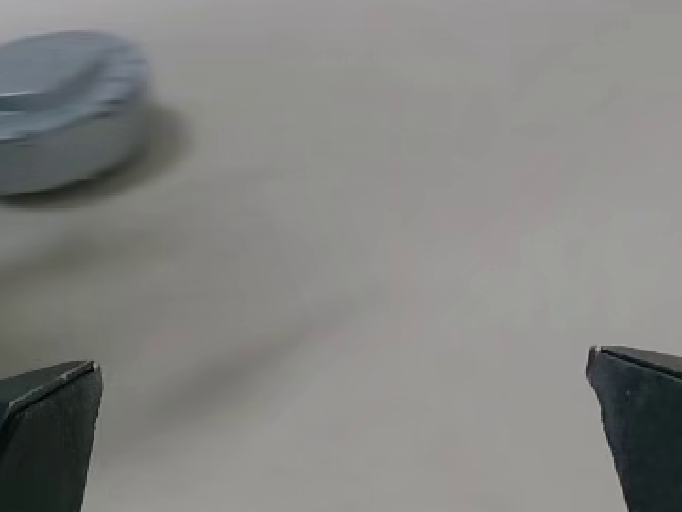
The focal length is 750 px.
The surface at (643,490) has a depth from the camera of 9.3 cm.
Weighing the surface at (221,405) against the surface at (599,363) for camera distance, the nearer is the surface at (599,363).
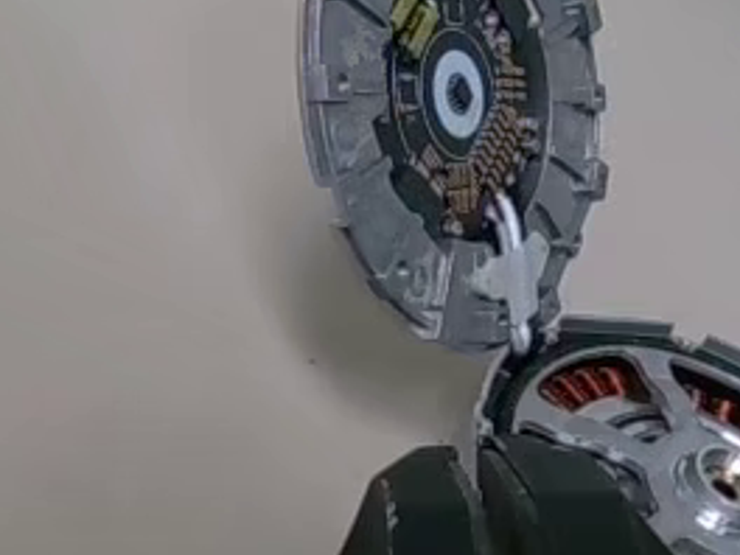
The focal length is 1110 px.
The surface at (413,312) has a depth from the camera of 17.3 cm.
